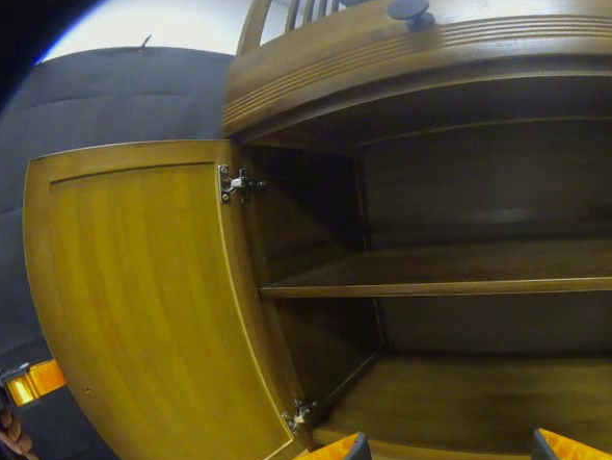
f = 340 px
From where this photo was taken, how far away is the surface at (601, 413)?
0.269 m
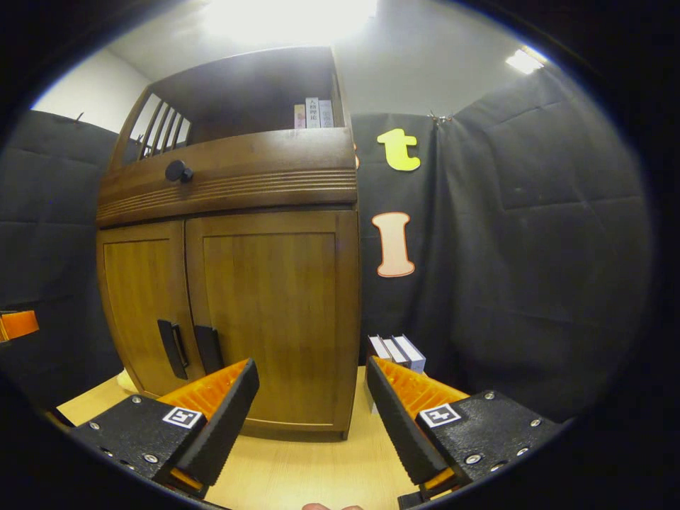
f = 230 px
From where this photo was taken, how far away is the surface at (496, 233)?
0.591 m
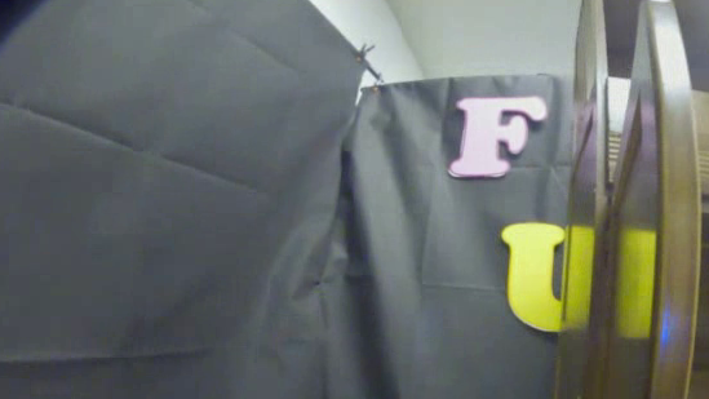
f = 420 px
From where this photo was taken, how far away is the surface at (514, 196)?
1.094 m
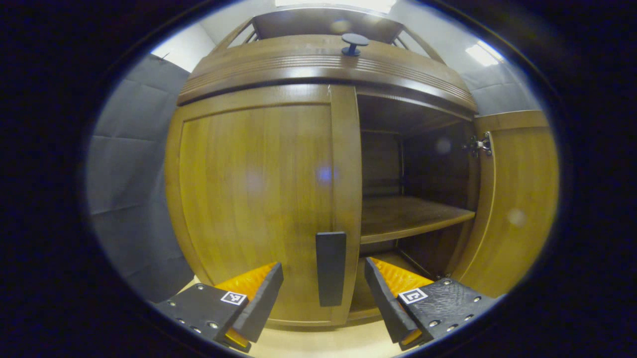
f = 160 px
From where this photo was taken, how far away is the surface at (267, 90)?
0.168 m
